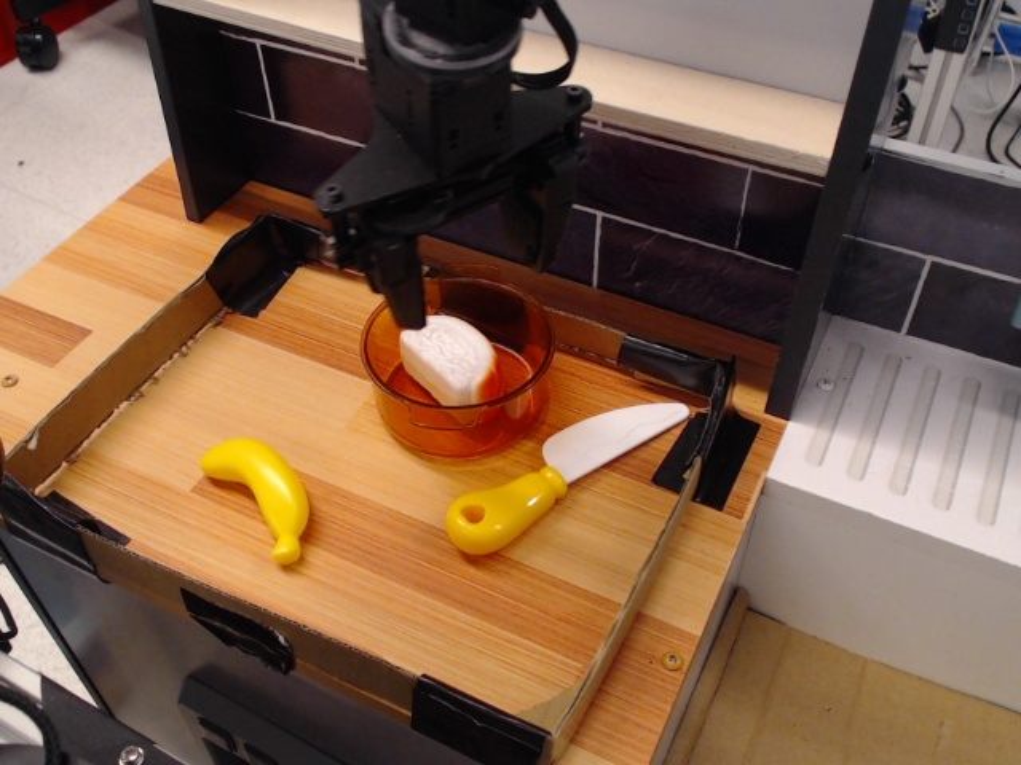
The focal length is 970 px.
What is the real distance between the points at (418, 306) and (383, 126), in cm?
6.3
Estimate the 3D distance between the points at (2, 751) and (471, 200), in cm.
21.7
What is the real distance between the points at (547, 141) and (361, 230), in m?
0.074
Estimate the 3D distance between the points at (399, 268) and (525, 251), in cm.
6.8
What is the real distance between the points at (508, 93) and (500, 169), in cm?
4.2
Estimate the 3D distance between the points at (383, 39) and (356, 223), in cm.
5.8
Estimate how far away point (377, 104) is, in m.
0.325
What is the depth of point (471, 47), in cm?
27.1
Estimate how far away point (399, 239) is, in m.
0.314
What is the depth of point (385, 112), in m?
0.322
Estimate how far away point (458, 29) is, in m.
0.268
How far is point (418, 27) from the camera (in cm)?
27.7
